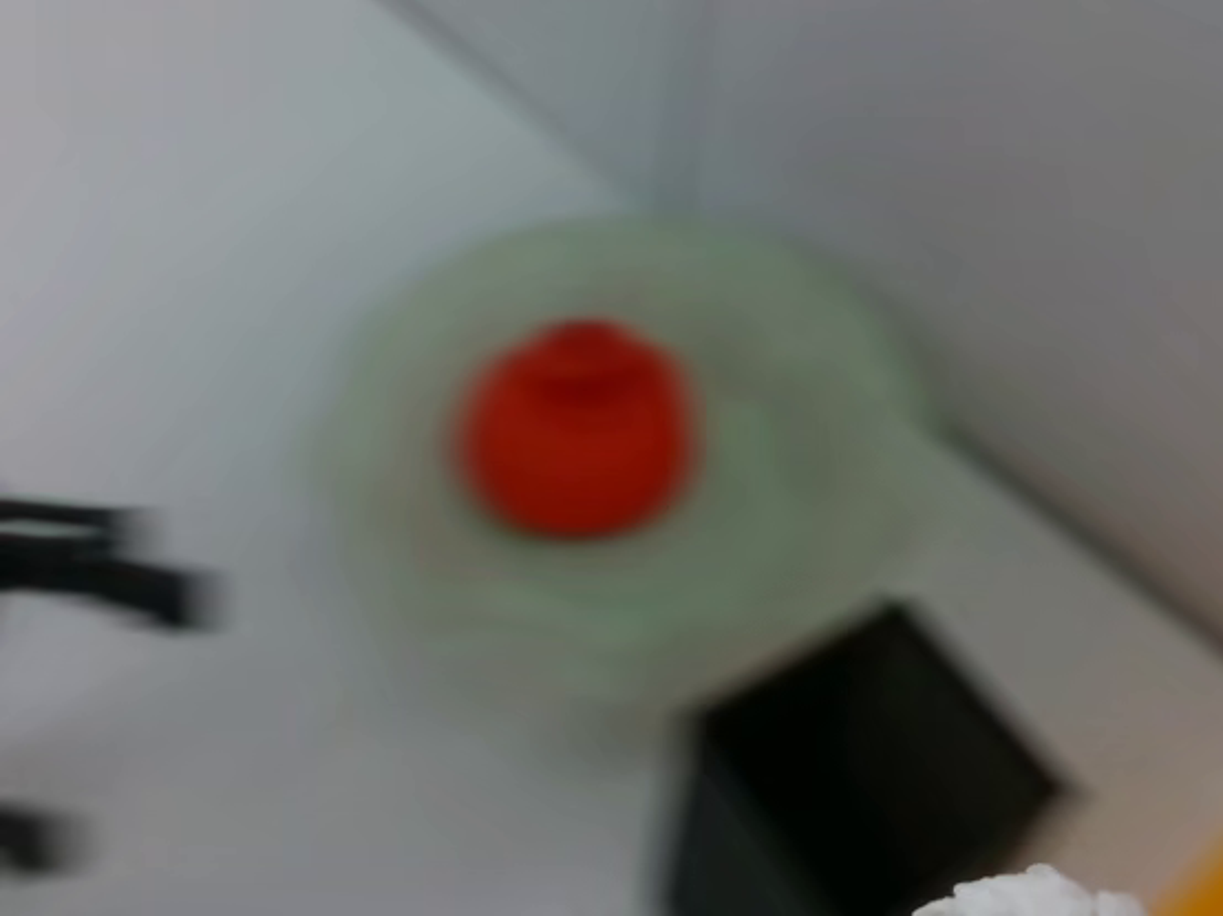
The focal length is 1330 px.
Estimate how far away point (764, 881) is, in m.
0.324
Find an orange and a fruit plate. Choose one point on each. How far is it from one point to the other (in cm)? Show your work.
Orange: at (579, 422), depth: about 47.1 cm
Fruit plate: at (848, 354), depth: about 52.7 cm
Difference in the image plane: about 10.4 cm
Depth difference = 52.7 - 47.1 = 5.6 cm
Straight-line distance = sqrt(difference in the image plane^2 + depth difference^2) = sqrt(10.4^2 + 5.6^2) = 11.8 cm
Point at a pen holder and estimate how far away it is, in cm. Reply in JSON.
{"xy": [862, 782], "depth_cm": 40.5}
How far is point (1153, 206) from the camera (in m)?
0.430
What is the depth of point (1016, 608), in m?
0.500
